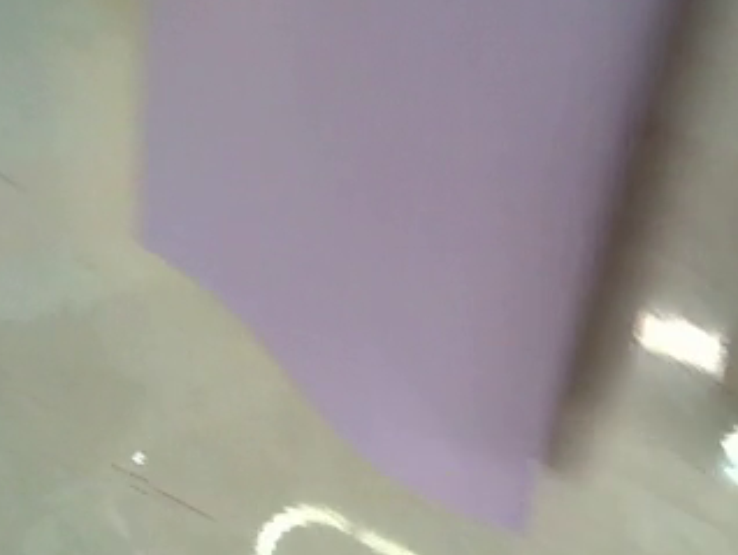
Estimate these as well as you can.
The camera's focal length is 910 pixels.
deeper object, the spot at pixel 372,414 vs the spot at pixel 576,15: spot at pixel 372,414
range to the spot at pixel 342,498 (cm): 15.7
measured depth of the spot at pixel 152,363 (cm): 18.6
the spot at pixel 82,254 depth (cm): 19.1
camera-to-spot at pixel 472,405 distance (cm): 13.1
